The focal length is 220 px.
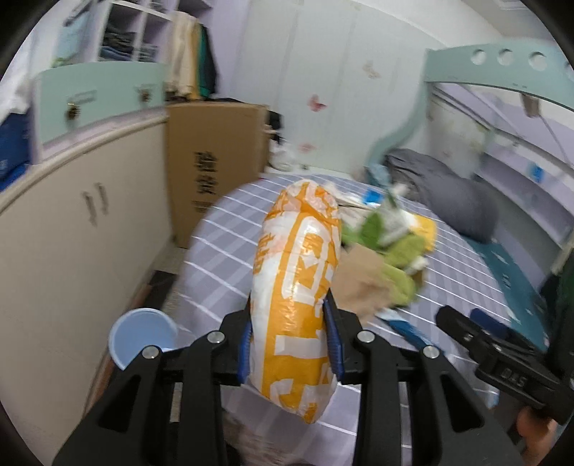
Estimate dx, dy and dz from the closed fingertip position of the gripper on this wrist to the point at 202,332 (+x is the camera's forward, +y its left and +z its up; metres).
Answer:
(0.044, 0.078, -0.048)

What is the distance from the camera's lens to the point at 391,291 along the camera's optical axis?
0.20 metres

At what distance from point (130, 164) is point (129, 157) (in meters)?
0.03

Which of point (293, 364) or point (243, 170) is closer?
point (293, 364)

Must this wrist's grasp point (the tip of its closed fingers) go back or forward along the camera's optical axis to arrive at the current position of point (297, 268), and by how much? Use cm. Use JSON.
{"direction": "back", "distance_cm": 3.5}

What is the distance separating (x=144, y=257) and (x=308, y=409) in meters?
1.11

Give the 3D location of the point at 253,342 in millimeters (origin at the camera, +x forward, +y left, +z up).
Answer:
(85, 15, -43)

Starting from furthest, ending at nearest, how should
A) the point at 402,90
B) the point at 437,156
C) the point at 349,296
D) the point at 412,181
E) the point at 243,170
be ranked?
1. the point at 437,156
2. the point at 402,90
3. the point at 412,181
4. the point at 243,170
5. the point at 349,296

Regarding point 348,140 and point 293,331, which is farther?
point 348,140

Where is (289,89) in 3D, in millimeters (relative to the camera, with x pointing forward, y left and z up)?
(1315, -3, 1075)

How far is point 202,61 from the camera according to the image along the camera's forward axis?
0.84 metres

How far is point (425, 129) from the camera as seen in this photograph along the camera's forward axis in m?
1.38

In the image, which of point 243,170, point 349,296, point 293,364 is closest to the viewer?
point 293,364

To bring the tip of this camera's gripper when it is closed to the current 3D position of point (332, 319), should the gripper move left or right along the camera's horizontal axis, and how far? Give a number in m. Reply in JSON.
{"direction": "right", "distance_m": 0.018}

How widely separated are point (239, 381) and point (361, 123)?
1754 mm

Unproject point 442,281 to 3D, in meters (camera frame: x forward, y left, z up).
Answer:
(0.284, -0.242, -0.065)

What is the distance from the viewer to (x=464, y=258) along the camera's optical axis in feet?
1.16

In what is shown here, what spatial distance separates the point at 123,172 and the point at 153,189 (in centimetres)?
26.0

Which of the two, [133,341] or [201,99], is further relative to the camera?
[201,99]

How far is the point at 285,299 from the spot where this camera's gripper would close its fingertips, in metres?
0.04

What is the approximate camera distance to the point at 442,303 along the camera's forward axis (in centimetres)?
24.6

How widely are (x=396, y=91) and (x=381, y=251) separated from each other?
1683 millimetres

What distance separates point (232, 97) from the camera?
1332mm

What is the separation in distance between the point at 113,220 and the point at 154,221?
1.083 ft

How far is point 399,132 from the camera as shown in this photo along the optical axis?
4.693 ft

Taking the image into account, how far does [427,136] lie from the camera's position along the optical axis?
141.8cm

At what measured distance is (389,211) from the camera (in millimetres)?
240
